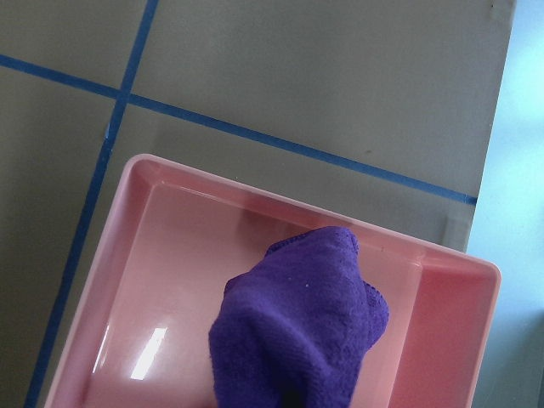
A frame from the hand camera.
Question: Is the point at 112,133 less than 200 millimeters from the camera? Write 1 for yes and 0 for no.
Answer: 0

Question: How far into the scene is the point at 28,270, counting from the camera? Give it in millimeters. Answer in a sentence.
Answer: From where the picture was taken, the point at 28,270 is about 363 millimeters away.

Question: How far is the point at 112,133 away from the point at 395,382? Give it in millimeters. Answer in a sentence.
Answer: The straight-line distance between the point at 112,133 and the point at 395,382 is 388 millimeters.

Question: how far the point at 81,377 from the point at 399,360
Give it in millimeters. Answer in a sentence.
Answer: distance from the point at 81,377 to the point at 399,360 is roughly 312 millimeters

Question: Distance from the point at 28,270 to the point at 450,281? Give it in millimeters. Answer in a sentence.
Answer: The point at 28,270 lies at a distance from the point at 450,281 of about 403 millimeters.

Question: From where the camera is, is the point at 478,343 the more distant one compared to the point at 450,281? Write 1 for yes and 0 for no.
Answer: 0

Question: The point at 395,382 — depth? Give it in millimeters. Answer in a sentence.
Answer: The camera's distance to the point at 395,382 comes out to 419 millimeters.

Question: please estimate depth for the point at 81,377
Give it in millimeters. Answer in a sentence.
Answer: Measured from the camera, the point at 81,377 is 334 millimeters away.

